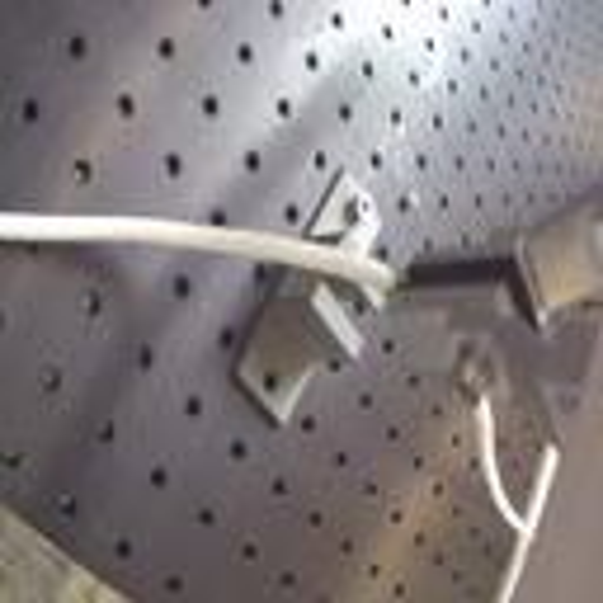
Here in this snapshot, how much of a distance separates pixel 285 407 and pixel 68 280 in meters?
0.097

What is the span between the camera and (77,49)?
0.164m

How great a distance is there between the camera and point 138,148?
0.174 metres

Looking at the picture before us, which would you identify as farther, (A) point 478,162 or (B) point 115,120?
(A) point 478,162

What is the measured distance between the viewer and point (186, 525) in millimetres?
187

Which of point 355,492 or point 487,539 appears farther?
point 487,539

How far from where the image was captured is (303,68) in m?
0.217

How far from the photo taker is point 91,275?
0.540ft

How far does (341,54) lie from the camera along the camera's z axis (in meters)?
0.230

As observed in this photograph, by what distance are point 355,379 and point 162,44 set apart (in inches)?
5.69

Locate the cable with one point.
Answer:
(167, 237)

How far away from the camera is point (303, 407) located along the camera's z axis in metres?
0.220

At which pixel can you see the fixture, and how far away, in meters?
(303, 341), 0.214 meters

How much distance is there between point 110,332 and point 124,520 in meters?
0.054

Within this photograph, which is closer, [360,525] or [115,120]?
[115,120]

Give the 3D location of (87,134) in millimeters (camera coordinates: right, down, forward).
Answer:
(-78, -46, 162)

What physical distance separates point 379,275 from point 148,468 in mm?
103

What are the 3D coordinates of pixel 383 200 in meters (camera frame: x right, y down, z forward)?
(0.039, -0.040, 0.247)

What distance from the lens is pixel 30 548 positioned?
54.7cm
